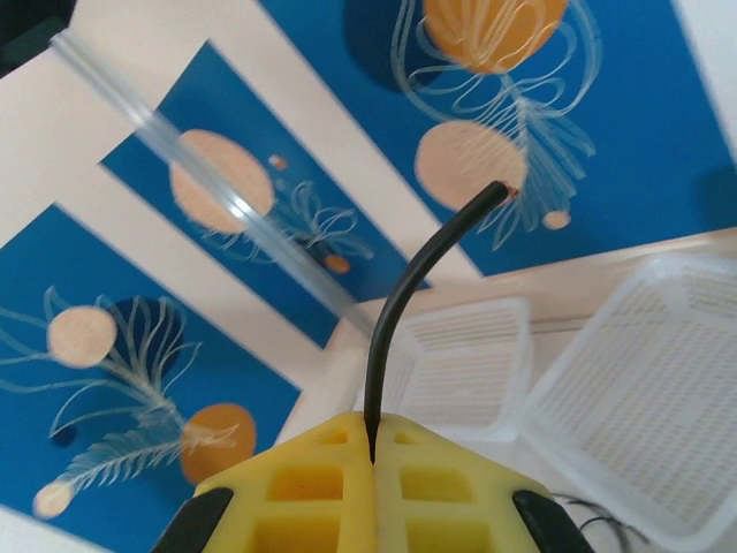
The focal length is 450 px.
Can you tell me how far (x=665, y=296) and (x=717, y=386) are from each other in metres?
0.148

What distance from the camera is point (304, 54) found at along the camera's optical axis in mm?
654

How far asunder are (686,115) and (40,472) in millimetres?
1020

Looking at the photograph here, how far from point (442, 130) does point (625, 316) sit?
0.389 meters

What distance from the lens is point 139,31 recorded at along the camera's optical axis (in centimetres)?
74.5

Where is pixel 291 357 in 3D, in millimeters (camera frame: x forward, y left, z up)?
(1035, 170, -185)

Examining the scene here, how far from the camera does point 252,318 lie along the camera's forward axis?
987 millimetres

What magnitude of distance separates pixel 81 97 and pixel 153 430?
62.9 centimetres

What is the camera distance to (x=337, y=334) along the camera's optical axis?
1132 mm

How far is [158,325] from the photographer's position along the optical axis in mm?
855

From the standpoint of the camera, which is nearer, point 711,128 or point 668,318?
point 711,128

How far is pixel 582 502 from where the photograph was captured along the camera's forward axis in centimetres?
60.9

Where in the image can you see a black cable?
(403, 298)

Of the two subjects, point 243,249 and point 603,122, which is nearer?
point 603,122

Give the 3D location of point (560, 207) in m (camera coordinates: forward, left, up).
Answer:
(0.678, -0.292, 0.103)

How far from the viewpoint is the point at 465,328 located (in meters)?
0.914

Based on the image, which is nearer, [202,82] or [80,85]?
[202,82]

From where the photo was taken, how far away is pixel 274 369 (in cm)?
100.1
